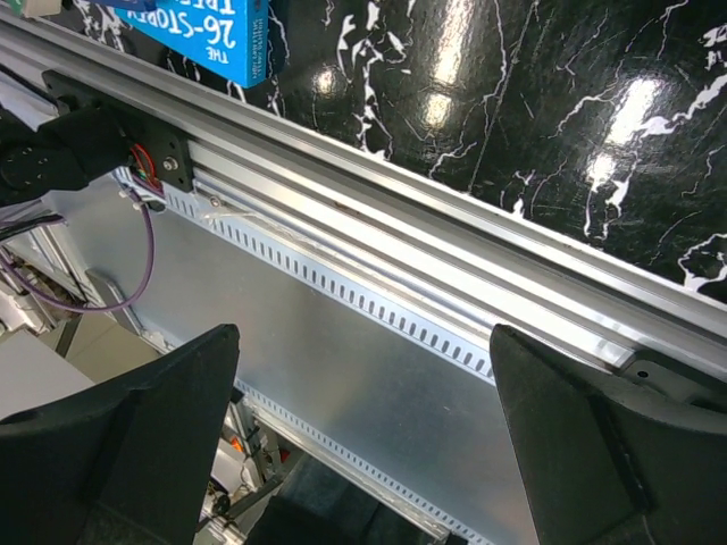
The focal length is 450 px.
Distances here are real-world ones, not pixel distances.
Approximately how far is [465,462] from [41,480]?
508 millimetres

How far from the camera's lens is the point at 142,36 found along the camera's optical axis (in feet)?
1.19

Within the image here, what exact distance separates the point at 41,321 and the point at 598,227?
4.785ft

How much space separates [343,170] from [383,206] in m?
0.04

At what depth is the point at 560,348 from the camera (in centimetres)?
33.0

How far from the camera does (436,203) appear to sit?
1.020 feet

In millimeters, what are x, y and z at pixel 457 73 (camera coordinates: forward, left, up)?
(248, -50, 115)

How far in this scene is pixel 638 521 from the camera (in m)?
0.07

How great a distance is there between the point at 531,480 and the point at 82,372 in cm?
282.4

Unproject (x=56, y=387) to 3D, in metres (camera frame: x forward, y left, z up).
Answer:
(2.278, 1.616, -0.572)

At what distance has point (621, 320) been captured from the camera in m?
0.29

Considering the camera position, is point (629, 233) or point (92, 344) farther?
point (92, 344)

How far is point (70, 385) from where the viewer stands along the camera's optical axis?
2.31m

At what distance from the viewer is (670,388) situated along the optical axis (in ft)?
0.94

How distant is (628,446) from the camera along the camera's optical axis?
0.07 meters

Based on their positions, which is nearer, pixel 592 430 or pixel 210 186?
pixel 592 430

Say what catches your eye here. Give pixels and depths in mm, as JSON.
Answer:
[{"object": "metal rail", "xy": [454, 262], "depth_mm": 336}]
